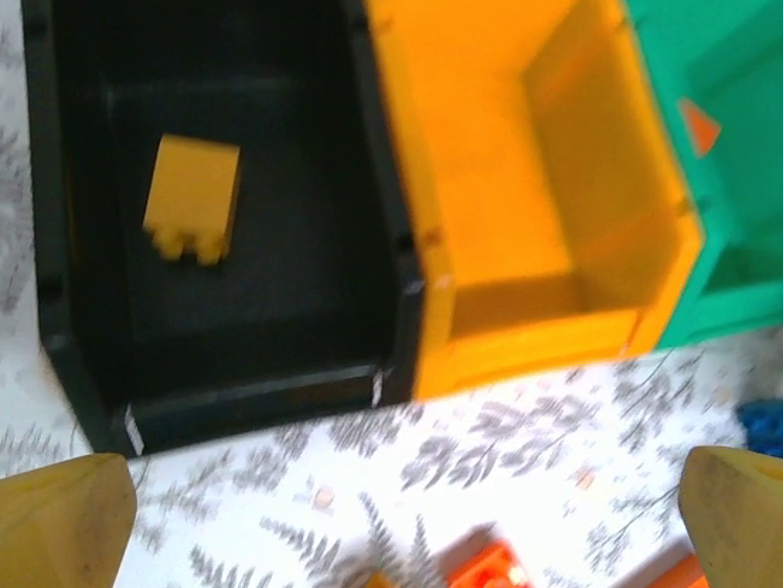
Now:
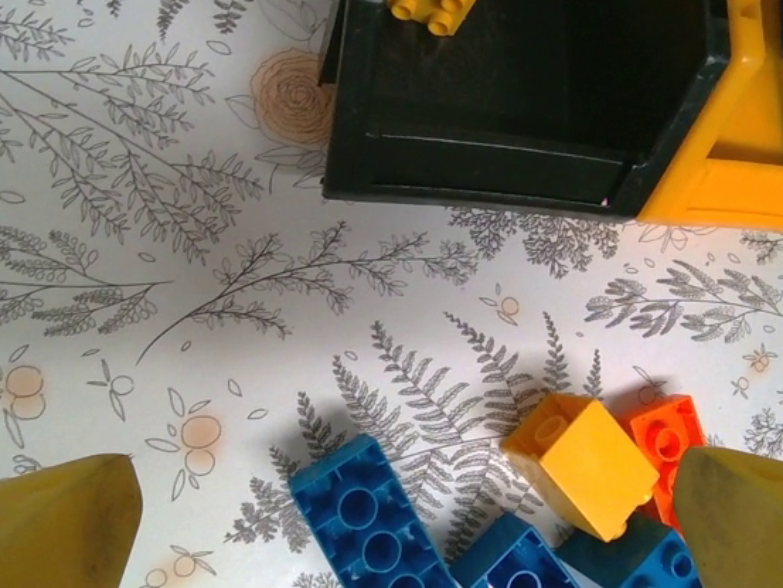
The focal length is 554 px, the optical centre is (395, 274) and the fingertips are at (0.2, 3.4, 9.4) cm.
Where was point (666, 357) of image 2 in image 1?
[489, 501]
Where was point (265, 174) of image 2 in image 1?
[65, 437]
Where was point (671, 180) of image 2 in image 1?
[425, 371]
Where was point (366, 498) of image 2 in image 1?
out of view
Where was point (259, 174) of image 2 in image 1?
[59, 438]
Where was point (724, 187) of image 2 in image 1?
[485, 355]
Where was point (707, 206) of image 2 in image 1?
[476, 373]
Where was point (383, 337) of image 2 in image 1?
[202, 562]
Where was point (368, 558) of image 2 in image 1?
out of view
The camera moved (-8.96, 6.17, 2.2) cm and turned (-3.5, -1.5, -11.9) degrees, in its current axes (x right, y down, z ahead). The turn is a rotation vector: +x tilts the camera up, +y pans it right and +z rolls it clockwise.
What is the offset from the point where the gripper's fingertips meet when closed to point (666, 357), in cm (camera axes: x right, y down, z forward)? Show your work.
Same point in image 1: (489, 501)
Lens distortion: small
Without the rotation = (489, 501) rotated by (3.5, 1.5, 11.9) degrees = (457, 479)
Disparity in x = 457 - 666 = -209 px
Pixels from centre = 457 - 395 = 62 px
Depth = (focal length · move right - pixels from centre · move ahead) / disparity = (554 · (-8.96) - 62 · 2.2) / (-209) = (-4963.84 - 136.4) / (-209) = -5100.24 / (-209) = 24.4 cm
Right of the camera = (x - centre x) · depth / focal length = (666 - 395) · 24.4 / 554 = 11.9 cm
Down from the camera = (y - centre y) · depth / focal length = (357 - 274) · 24.4 / 554 = 3.7 cm
From the fingertips = (right, down, depth) - fingertips = (11.9, 3.7, 24.4) - (0.2, 3.4, 9.4) = (11.7, 0.3, 15.0) cm
Between the fingers? no
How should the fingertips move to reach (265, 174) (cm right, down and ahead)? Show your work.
Same point in image 1: (65, 437)
Lens distortion: small
Without the rotation = (65, 437) rotated by (3.5, 1.5, 11.9) degrees = (66, 331)
Disparity in x = 66 - 265 = -199 px
Pixels from centre = 66 - 395 = -329 px
Depth = (focal length · move right - pixels from centre · move ahead) / disparity = (554 · (-8.96) - (-329) · 2.2) / (-199) = (-4963.84 - (-723.8)) / (-199) = -4240.04 / (-199) = 21.3 cm
Right of the camera = (x - centre x) · depth / focal length = (265 - 395) · 21.3 / 554 = -5.0 cm
Down from the camera = (y - centre y) · depth / focal length = (174 - 274) · 21.3 / 554 = -3.8 cm
From the fingertips = (right, down, depth) - fingertips = (-5.0, -3.8, 21.3) - (0.2, 3.4, 9.4) = (-5.2, -7.2, 11.9) cm
Between the fingers? no
